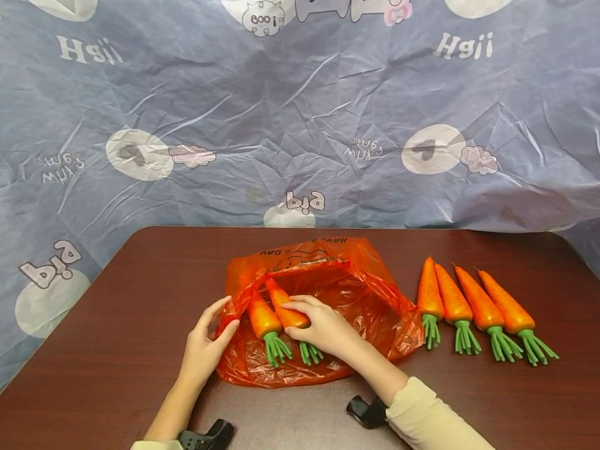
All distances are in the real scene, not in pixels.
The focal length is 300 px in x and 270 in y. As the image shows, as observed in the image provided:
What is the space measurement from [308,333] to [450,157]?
499 millimetres

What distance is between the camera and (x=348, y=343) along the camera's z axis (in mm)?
390

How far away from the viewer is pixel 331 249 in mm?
548

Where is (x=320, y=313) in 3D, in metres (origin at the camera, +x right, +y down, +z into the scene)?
(0.030, 0.141, 0.421)

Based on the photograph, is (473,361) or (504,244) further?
(504,244)

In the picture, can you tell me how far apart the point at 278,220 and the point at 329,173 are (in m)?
0.21

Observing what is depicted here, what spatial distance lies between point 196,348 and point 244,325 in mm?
111

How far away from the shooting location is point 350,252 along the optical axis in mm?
533

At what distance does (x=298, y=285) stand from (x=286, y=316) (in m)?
0.10

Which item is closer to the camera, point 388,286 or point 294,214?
point 388,286

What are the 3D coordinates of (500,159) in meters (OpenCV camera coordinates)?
(0.375, -0.137, 0.527)

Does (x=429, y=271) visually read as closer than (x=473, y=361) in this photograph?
No

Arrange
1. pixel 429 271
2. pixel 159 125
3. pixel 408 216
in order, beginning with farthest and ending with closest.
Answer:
pixel 408 216, pixel 159 125, pixel 429 271

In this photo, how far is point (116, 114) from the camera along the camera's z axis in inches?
23.44

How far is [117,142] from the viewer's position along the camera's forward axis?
0.64 meters

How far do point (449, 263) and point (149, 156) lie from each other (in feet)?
2.25

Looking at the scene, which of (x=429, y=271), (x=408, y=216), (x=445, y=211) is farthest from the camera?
(x=408, y=216)

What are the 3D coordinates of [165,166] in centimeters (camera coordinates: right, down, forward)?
(-29.5, -14.4, 67.8)

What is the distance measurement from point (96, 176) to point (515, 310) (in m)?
0.85

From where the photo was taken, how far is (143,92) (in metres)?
0.56

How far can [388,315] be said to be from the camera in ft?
1.67

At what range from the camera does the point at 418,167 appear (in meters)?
0.66

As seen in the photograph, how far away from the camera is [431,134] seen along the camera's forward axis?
59.4cm
